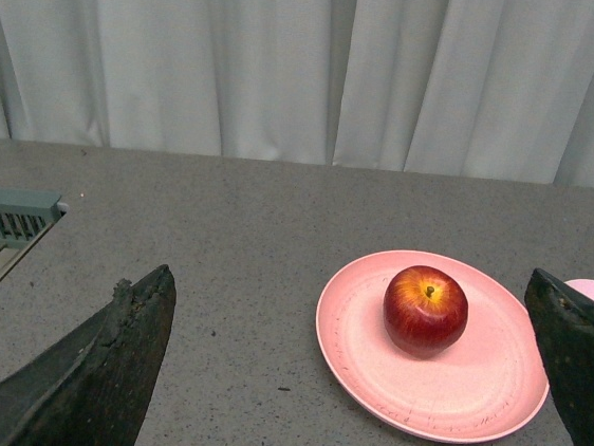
how far left-right is the apple relative to the hand
[metres] No need to be exact.
I'd say 0.10 m to the right.

how far left-right is the plate seen at column 476, row 392 relative to the hand
[metres] No need to be exact.
I'd say 0.14 m to the right.

What forward distance along the gripper's pointing direction separates the fingertips from the plate seen at column 476, row 392 in metres? No need to be exact.
Roughly 0.17 m.

in gripper-cam coordinates, is the apple an up move or a down move?
Shift down.

Compute the distance along the gripper's forward axis from the finger tips to the apple. [metres] No need to be exact.
About 0.21 m, forward only.

